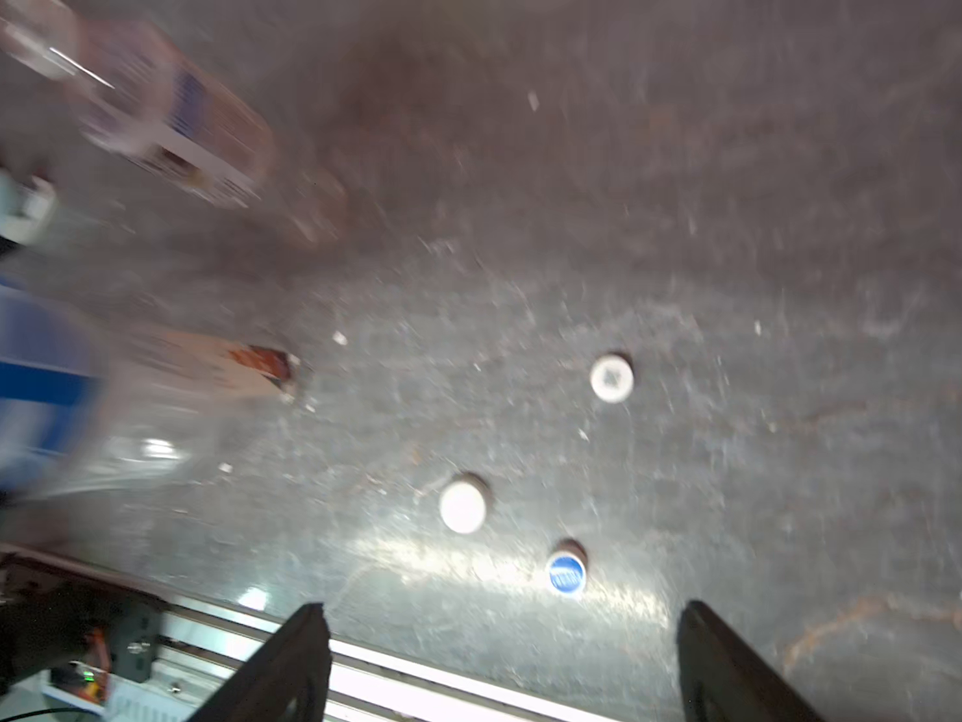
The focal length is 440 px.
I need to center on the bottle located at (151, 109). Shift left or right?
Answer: left
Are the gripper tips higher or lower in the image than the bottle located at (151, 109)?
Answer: lower
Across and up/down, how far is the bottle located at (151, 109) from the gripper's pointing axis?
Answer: 175 millimeters to the left and 104 millimeters up
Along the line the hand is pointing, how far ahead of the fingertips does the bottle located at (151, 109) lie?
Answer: roughly 187 millimeters
